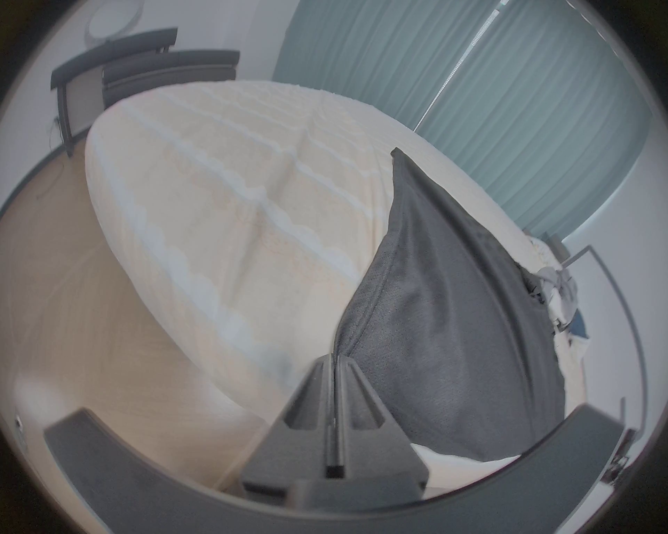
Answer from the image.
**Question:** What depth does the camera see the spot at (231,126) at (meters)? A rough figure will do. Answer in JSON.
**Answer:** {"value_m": 0.17}

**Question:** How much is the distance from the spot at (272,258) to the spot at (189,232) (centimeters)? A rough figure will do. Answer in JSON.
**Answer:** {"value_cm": 6}

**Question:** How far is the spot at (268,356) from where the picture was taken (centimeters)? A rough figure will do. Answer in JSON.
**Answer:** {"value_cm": 8}

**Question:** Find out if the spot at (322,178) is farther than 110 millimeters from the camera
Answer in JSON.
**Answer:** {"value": true}

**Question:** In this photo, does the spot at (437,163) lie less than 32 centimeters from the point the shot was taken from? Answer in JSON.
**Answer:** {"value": false}

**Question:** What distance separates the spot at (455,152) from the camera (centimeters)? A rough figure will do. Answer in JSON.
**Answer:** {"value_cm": 112}

